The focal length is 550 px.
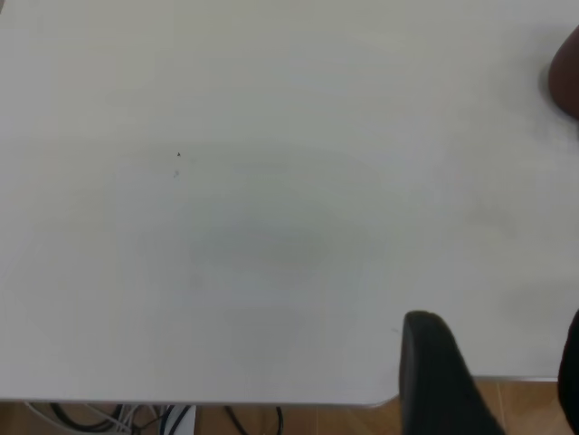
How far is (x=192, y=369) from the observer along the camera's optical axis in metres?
0.465

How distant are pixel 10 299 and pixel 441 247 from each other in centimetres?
38.6

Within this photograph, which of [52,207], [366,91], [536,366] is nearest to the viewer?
[536,366]

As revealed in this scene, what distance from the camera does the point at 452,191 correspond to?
54.0cm

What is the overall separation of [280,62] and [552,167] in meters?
0.299

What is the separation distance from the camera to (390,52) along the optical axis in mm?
610

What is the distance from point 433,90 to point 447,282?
0.213 m

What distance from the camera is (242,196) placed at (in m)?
0.532

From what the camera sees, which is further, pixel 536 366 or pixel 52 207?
pixel 52 207

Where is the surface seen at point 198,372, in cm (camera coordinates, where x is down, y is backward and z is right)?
(12.3, -46.4, -8.1)

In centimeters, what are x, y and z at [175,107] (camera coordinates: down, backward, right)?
(-12.0, -57.3, -12.3)

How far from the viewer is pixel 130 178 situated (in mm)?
537

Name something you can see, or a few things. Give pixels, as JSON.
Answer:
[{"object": "red cup", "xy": [567, 81]}]

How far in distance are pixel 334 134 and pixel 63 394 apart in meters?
0.342

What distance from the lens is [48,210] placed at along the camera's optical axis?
1.710 ft

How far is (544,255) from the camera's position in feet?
1.688

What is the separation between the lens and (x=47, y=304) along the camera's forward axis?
19.09 inches

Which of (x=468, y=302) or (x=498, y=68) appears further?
(x=498, y=68)
